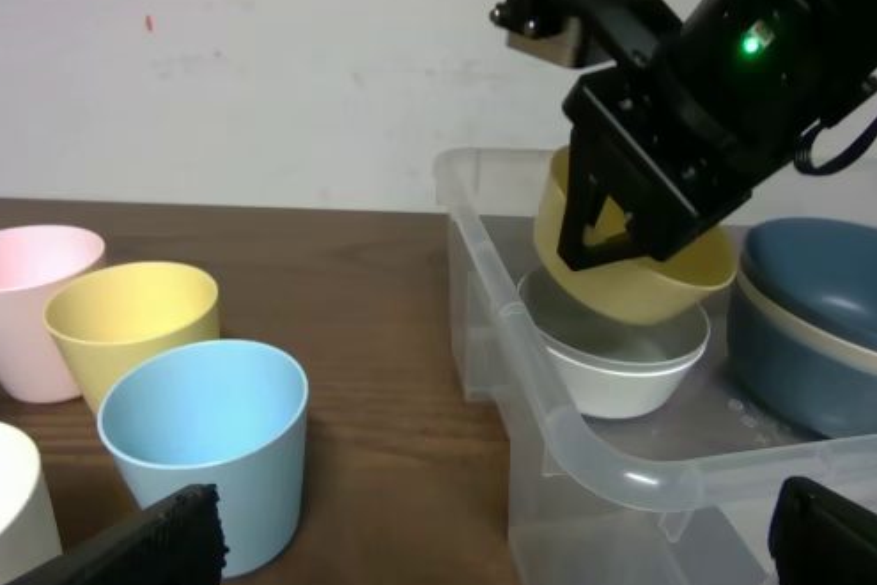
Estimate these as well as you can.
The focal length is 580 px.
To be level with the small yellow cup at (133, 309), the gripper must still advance 210 millimeters.
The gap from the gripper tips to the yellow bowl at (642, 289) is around 221 millimeters.
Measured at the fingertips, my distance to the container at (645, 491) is 70 millimeters.
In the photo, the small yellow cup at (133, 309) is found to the left of the gripper.
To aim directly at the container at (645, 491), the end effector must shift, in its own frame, down.
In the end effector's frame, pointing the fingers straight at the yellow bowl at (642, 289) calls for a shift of 80 millimeters to the right and 50 millimeters down.
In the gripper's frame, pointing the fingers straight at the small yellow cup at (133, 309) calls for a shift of 193 millimeters to the left and 66 millimeters down.
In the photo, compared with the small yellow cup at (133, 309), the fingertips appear lower.
